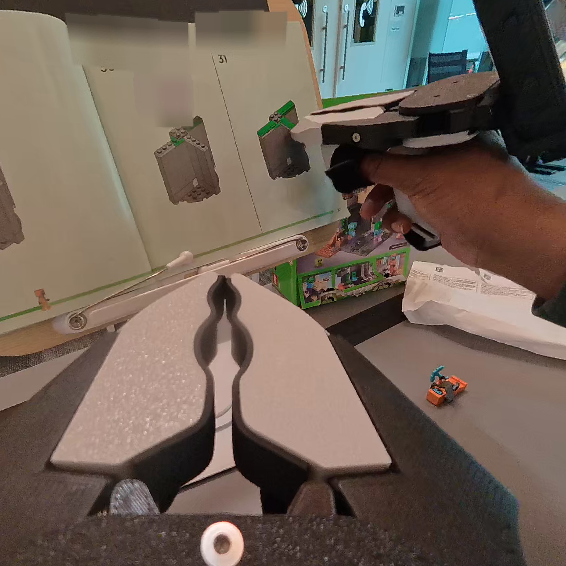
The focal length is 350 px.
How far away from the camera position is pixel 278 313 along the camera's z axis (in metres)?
0.104

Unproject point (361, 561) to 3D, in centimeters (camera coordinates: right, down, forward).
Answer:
(1.0, 3.8, 4.8)

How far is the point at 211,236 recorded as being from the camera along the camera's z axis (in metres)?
0.277

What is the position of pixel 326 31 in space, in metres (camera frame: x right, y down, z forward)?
(0.484, -3.216, 4.907)

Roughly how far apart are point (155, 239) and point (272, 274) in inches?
13.14

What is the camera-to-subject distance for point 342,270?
528 millimetres

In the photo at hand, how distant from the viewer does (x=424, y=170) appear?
0.828ft

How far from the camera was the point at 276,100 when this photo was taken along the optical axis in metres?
0.314

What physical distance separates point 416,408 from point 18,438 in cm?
8.0

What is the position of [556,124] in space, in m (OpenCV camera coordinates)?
(0.138, -0.081, 0.214)

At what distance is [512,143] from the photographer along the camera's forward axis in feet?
0.753

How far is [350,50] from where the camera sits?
521.3 cm

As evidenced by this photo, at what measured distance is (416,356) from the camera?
1.463 feet

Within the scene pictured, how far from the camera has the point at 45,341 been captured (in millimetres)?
216

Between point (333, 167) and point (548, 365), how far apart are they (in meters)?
0.354
